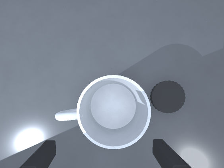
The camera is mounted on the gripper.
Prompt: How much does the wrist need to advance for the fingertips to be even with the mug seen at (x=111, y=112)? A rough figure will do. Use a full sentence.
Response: The fingertips would draw level with the mug seen at (x=111, y=112) after a forward move of 0.13 meters.

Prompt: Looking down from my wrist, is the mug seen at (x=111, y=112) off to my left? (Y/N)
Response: N

